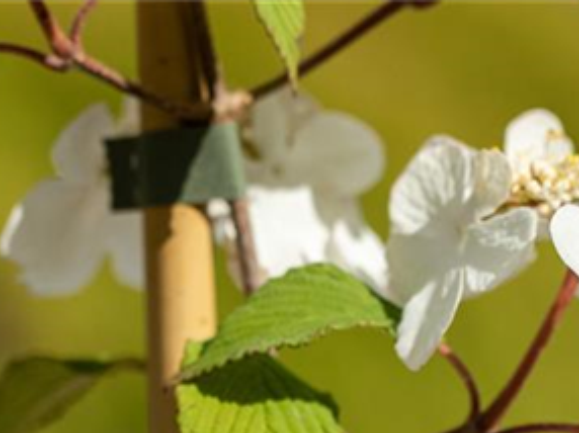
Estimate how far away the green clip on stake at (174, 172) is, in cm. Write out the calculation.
Endpoints: (107, 174), (243, 159)
Physical size ≈ 2.4 cm
Size in the image = √((243 − 107)² + (174 − 159)²) = 137 px
Focal length ≈ 5980 px
Depth = focal length × physical size ÷ size in the image = 5980 × 2.4 ÷ 137 = 104.8 cm
